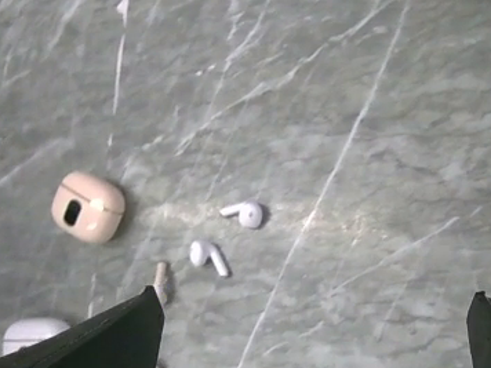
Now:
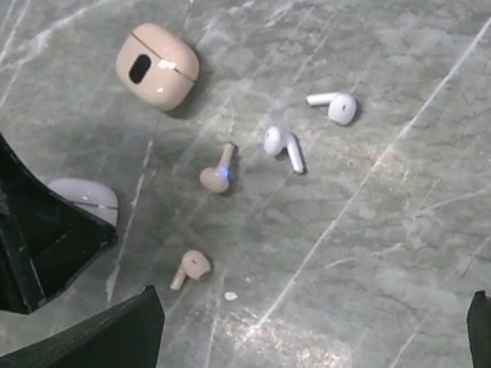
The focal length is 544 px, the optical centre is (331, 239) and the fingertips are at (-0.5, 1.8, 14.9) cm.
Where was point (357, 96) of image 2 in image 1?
[262, 202]
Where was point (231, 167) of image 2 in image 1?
[167, 282]
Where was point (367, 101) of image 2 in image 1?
[271, 204]
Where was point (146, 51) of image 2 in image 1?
[76, 196]
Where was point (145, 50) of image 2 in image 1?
[74, 195]
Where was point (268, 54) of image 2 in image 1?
[181, 179]
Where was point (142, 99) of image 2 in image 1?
[79, 238]
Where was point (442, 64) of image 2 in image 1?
[327, 161]
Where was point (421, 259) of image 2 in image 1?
[342, 332]
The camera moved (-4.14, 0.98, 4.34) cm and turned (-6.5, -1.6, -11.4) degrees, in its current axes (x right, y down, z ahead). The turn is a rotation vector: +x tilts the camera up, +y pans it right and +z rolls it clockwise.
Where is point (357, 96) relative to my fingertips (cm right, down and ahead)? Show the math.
In image 1: (262, 202)
Lens distortion: small
Corrected for the turn = (262, 202) rotated by (6.5, 1.6, 11.4) degrees = (291, 128)
Parallax in x = 291 - 357 = -66 px
Pixels from centre = 291 - 331 = -40 px
Depth = (focal length * move right - pixels from centre * move ahead) / parallax = (544 * (-4.14) - (-40) * 4.34) / (-66) = (-2252.16 - (-173.6)) / (-66) = -2078.56 / (-66) = 31.5 cm
Right of the camera = (x - centre x) * depth / focal length = (357 - 331) * 31.5 / 544 = 1.5 cm
Down from the camera = (y - centre y) * depth / focal length = (96 - 239) * 31.5 / 544 = -8.3 cm
Offset = (right, down, depth) - fingertips = (1.5, -8.3, 31.5) - (-0.5, 1.8, 14.9) = (2.0, -10.1, 16.6) cm
Between the fingers? no
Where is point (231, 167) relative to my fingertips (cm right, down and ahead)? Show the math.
In image 1: (167, 282)
Lens distortion: small
Corrected for the turn = (167, 282) rotated by (6.5, 1.6, 11.4) degrees = (184, 189)
Parallax in x = 184 - 231 = -47 px
Pixels from centre = 184 - 331 = -147 px
Depth = (focal length * move right - pixels from centre * move ahead) / parallax = (544 * (-4.14) - (-147) * 4.34) / (-47) = (-2252.16 - (-637.98)) / (-47) = -1614.18 / (-47) = 34.3 cm
Right of the camera = (x - centre x) * depth / focal length = (231 - 331) * 34.3 / 544 = -6.3 cm
Down from the camera = (y - centre y) * depth / focal length = (167 - 239) * 34.3 / 544 = -4.5 cm
Offset = (right, down, depth) - fingertips = (-6.3, -4.5, 34.3) - (-0.5, 1.8, 14.9) = (-5.8, -6.3, 19.4) cm
Between the fingers? no
